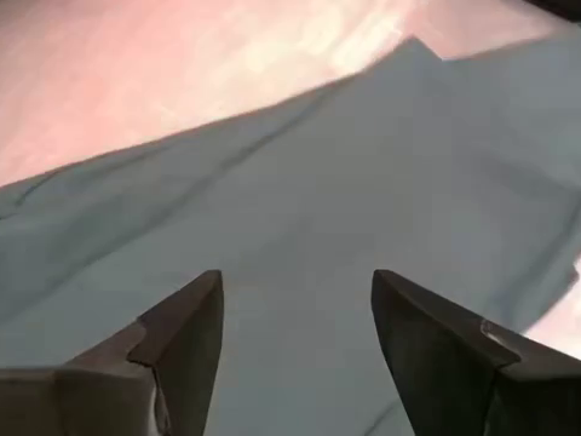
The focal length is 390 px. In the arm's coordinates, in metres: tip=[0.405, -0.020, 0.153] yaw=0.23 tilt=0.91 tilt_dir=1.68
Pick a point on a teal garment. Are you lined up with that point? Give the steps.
Teal garment: pixel (404, 173)
Where the gripper would land, going straight down: (245, 372)
Error right in the image ≈ 0.114 m
Error up in the image ≈ 0.141 m
Image right, in the arm's axes = (cos(yaw), sin(yaw)) = (cos(0.23), sin(0.23)) = (0.974, 0.228)
Image up, in the arm's axes = (-sin(yaw), cos(yaw)) = (-0.228, 0.974)
Move = error right × image right + error up × image up = 0.114 × (0.974, 0.228) + 0.141 × (-0.228, 0.974) = (0.079, 0.163) m
Target = tip + move = (0.405, -0.020) + (0.079, 0.163) = (0.484, 0.143) m
Length of the move = √(0.079² + 0.163²) = 0.181 m
Lined up (within 0.02 m)? 0.181 ≥ 0.02, so no
